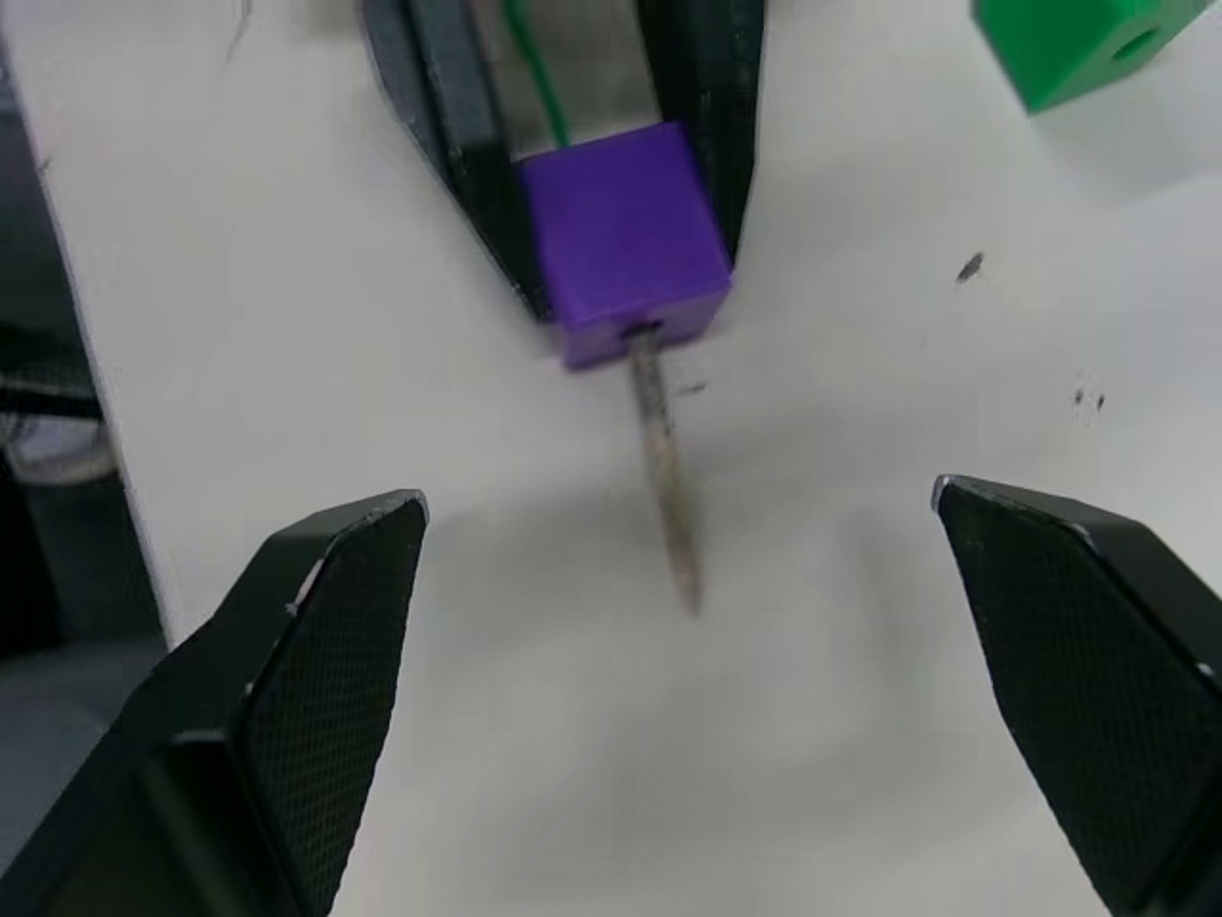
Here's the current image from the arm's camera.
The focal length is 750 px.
Input: If you push the lime green block near (1062, 48) toward the centre of the photo, on which side of it are you, right or left?
Output: Right
Input: Suppose the small purple plastic block near (631, 247) got nudged directly toward the lime green block near (1062, 48). Would it move to the left or right in the image?
Output: Right
Input: Using screen coordinates where y increases downward, is the dy needed to move a cursor from the lime green block near (1062, 48) to the small purple plastic block near (631, 247) negative or positive?
Output: Positive
